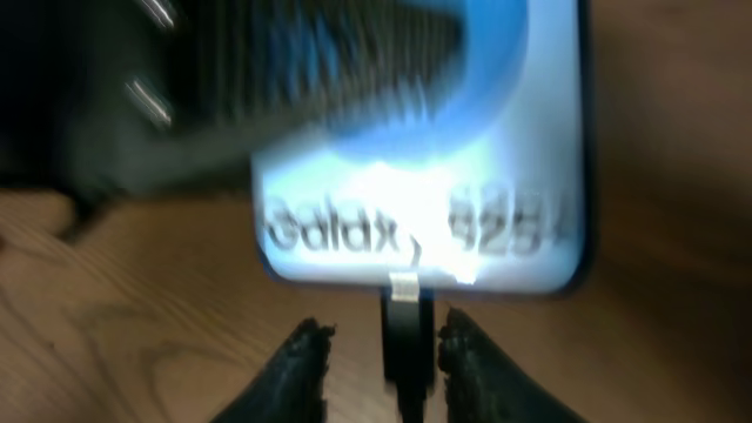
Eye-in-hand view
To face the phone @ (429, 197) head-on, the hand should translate 1.2 centimeters right and 4.2 centimeters up.
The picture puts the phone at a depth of 7.6 centimeters.
